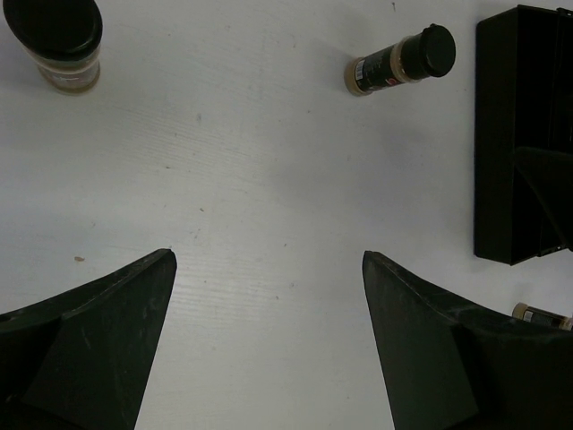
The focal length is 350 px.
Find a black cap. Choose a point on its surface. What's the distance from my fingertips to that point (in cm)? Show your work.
Where the fingertips would meet: at (267, 258), depth ≈ 14.9 cm
Black cap: at (428, 53), depth ≈ 28.2 cm
Ahead = object depth - fingertip depth = 28.2 - 14.9 = 13.3 cm
Right of the fingertips ≈ 12.6 cm
Down from the fingertips ≈ -15.0 cm
Distance = √(ahead² + right² + down²) = √(13.3² + 12.6² + (-15.0)²) = 23.7 cm
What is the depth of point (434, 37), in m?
0.28
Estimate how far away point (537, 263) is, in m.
0.59
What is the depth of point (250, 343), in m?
0.36
